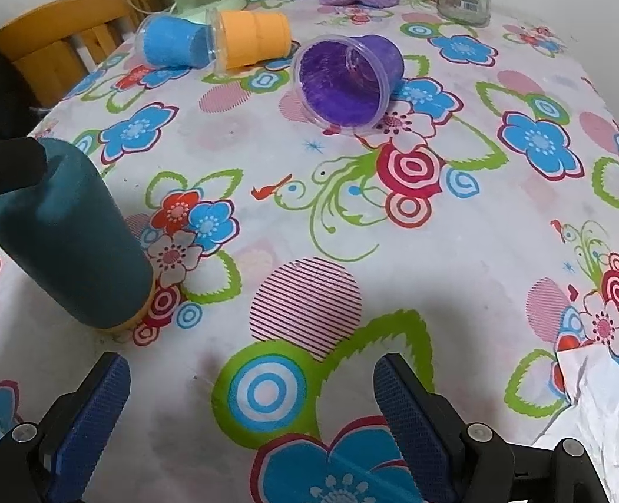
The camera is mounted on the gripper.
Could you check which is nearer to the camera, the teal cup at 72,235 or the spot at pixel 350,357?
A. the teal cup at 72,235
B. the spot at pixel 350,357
A. the teal cup at 72,235
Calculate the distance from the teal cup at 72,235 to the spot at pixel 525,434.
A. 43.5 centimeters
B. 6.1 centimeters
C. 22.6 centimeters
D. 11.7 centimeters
C. 22.6 centimeters
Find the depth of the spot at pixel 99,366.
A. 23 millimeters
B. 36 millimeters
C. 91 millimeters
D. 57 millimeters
C. 91 millimeters
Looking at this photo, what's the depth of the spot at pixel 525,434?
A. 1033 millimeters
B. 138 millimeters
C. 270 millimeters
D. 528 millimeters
B. 138 millimeters
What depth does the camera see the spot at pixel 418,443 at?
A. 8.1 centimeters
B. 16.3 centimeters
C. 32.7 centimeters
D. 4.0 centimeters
A. 8.1 centimeters
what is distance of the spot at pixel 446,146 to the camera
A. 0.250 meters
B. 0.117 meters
A. 0.250 meters
